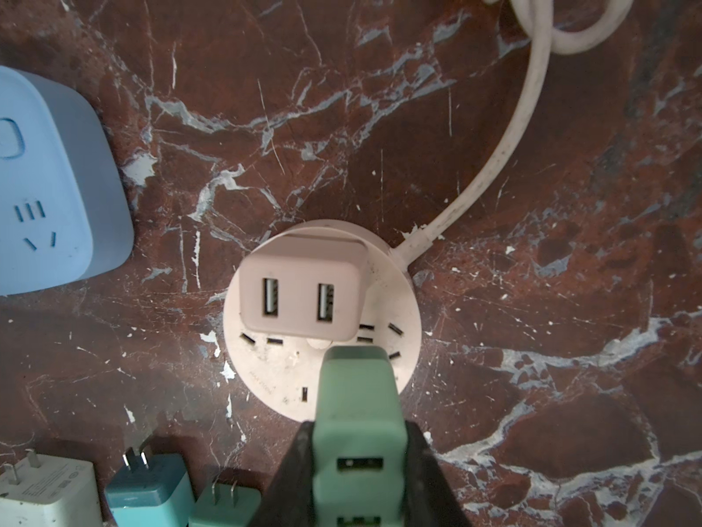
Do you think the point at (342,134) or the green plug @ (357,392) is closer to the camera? the green plug @ (357,392)
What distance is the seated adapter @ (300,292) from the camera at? 9.5 cm
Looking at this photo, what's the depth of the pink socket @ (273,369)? 15.5 cm
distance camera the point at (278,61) 15.0 cm
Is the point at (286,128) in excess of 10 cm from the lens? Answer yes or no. yes
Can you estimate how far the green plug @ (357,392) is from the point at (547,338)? 13.4 cm
